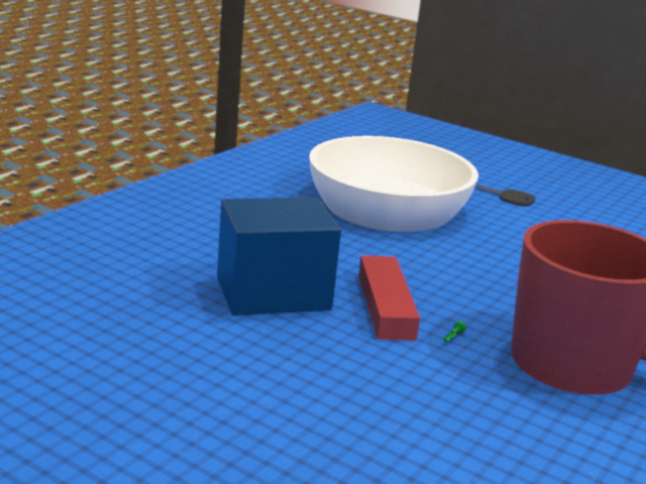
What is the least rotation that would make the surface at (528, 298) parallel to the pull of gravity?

Approximately 4°

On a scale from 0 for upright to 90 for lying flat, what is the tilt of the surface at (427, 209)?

Approximately 18°

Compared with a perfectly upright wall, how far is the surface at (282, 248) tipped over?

Approximately 0°

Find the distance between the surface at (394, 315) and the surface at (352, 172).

Approximately 9 in

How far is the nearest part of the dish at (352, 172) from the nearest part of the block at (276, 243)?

Approximately 3 in

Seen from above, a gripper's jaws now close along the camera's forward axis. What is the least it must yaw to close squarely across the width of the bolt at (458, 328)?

Approximately 57°

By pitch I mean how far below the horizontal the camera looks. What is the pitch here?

Approximately 24°

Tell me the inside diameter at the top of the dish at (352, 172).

Approximately 5 in

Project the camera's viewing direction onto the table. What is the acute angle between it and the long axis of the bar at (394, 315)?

Approximately 8°

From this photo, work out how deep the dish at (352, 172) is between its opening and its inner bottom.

Approximately 1 in

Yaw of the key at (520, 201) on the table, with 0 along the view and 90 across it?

Approximately 62°

